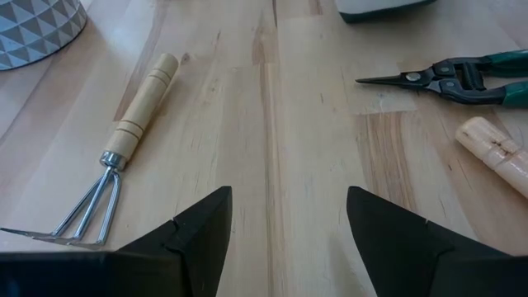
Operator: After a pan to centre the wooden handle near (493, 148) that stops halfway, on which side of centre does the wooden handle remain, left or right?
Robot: Right.
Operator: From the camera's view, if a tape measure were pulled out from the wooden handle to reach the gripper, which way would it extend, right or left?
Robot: Left.
